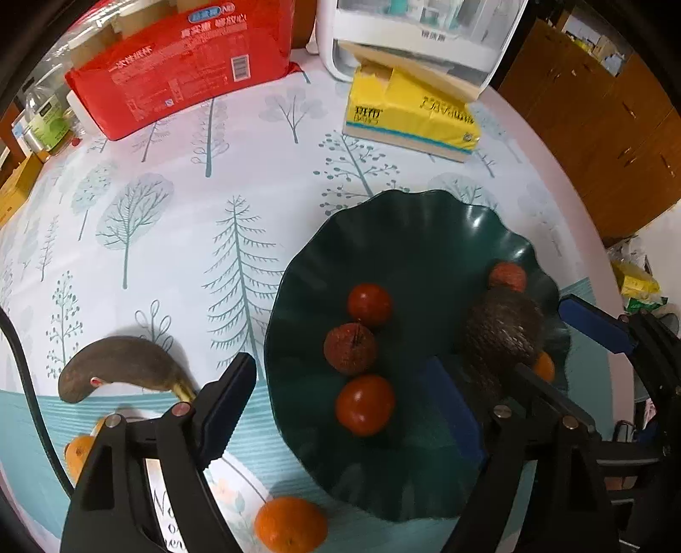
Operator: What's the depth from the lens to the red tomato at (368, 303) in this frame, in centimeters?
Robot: Maybe 15.2 centimeters.
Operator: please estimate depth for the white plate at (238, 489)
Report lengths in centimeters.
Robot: It's 12.9 centimeters away.
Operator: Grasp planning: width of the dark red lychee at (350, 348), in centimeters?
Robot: I'd put it at 3.1 centimeters.
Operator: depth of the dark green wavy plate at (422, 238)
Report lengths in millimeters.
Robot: Roughly 188 millimeters.
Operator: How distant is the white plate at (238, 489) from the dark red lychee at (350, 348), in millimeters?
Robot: Looks like 129 millimeters.
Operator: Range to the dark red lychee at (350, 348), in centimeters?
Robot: About 13.9 centimeters from the camera.
